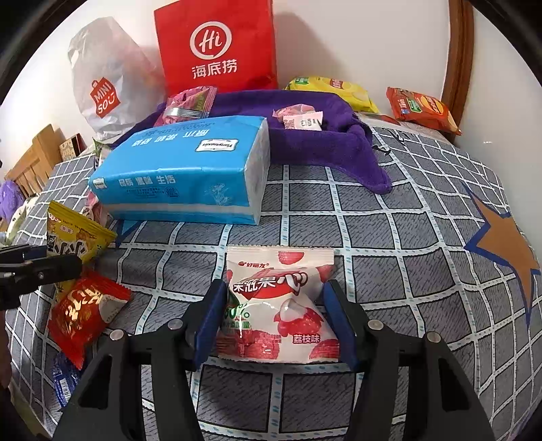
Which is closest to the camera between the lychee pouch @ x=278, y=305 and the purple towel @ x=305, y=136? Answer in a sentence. Of the lychee pouch @ x=278, y=305 and the purple towel @ x=305, y=136, the one in front from the camera's view is the lychee pouch.
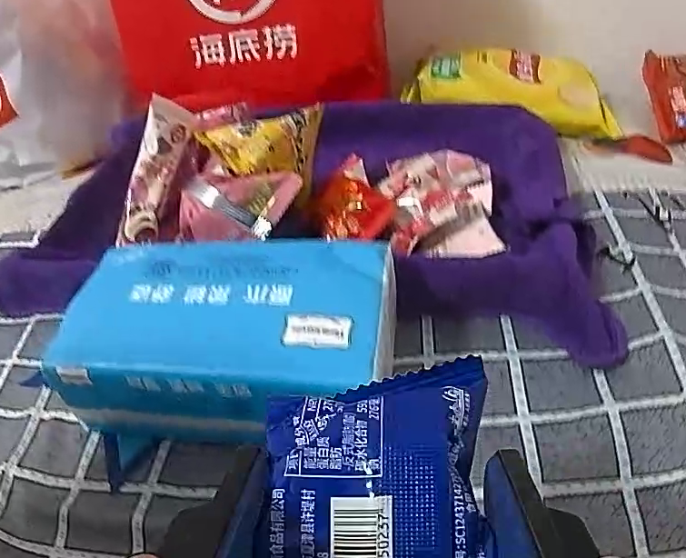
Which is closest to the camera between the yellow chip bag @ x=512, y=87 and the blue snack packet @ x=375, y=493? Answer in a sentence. Of the yellow chip bag @ x=512, y=87 and the blue snack packet @ x=375, y=493, the one in front from the camera's view is the blue snack packet.
